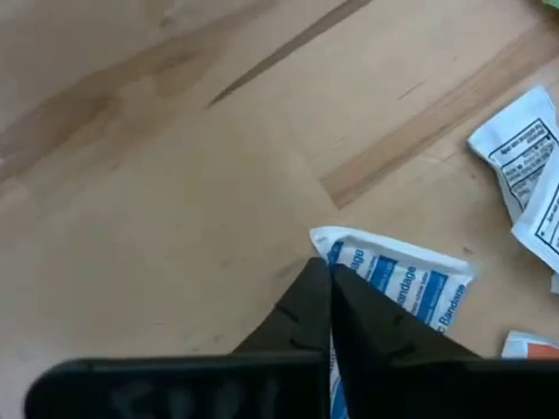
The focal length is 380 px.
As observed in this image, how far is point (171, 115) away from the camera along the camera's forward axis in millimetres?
102

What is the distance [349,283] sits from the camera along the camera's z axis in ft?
0.291

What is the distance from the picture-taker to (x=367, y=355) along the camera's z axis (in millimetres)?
66

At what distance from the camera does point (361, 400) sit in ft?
0.233

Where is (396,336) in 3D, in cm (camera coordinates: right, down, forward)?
(2.0, 2.2, 6.4)

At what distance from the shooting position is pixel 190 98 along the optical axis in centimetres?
10.1

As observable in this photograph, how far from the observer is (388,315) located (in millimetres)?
72

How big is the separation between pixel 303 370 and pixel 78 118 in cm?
9.4

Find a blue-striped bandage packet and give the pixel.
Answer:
[411, 277]

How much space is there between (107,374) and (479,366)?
0.035 meters

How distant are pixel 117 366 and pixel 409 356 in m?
0.042

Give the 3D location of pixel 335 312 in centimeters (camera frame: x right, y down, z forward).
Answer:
(1.3, 2.4, 8.7)

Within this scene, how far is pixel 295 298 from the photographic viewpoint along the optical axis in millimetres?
81

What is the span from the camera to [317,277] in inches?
3.66

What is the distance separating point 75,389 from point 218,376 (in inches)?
0.55
